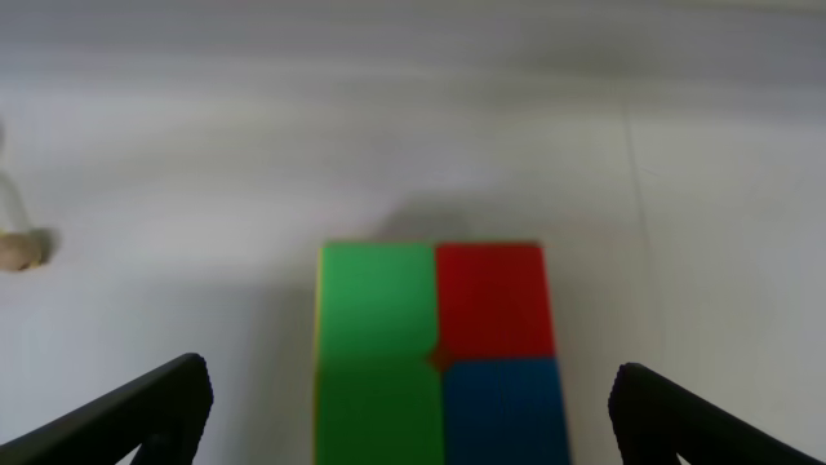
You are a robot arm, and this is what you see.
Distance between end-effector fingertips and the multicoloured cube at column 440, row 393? It measures 15 mm.
